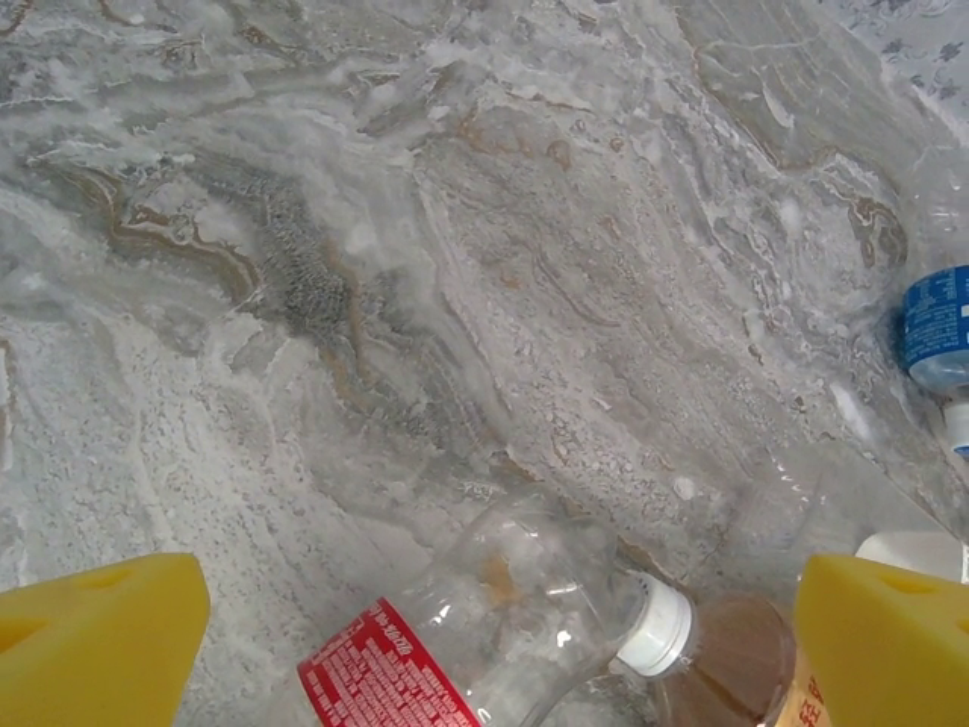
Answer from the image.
Prompt: Which of the amber bottle at x=742, y=658 or the blue-labelled bottle at x=940, y=326 could the wrist camera touch with a longer straight move?
Response: the blue-labelled bottle

Prompt: A helper must lay a rope straight from the camera to one object. Which requires the longest rope, the amber bottle at x=742, y=658 or the blue-labelled bottle at x=940, y=326?
Response: the blue-labelled bottle

Prompt: Suppose a bug flipped the camera feed horizontally. Would the blue-labelled bottle at x=940, y=326 then show up to the right or left of the amber bottle at x=742, y=658?
Response: left

Prompt: Scanning the image column by column from left to right, which do you reach first, the amber bottle at x=742, y=658 or the blue-labelled bottle at x=940, y=326?
Response: the amber bottle

